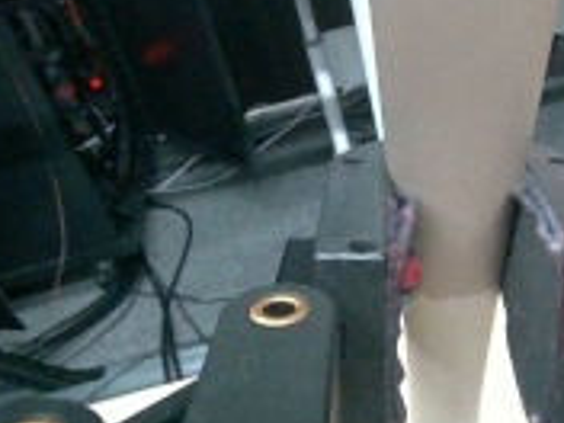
- what is distance of the tapered handle located at <459, 36> to the camera
I need it in meters.
- approximately 0.07 m
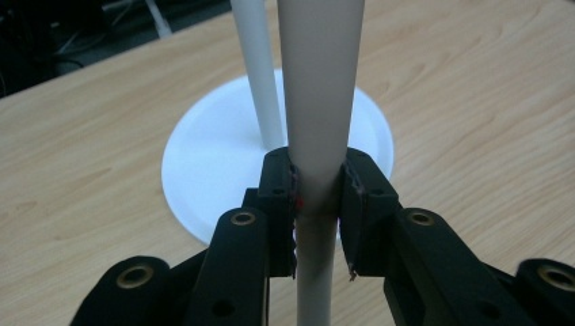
- what is distance of the spatula handle located at <319, 102> to the camera
I need it in meters.
- approximately 0.07 m
